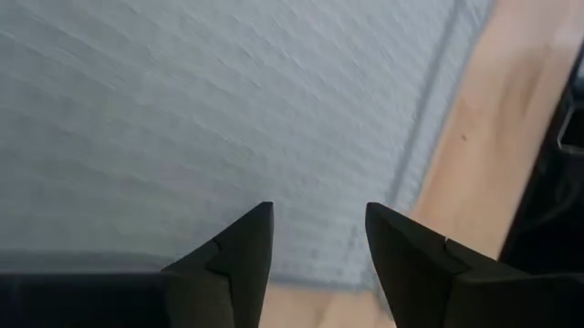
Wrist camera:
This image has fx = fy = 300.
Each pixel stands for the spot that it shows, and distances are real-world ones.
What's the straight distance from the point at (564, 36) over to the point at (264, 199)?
303 millimeters

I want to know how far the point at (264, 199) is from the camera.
120 millimeters

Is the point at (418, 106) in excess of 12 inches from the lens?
no

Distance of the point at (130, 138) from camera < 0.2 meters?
yes

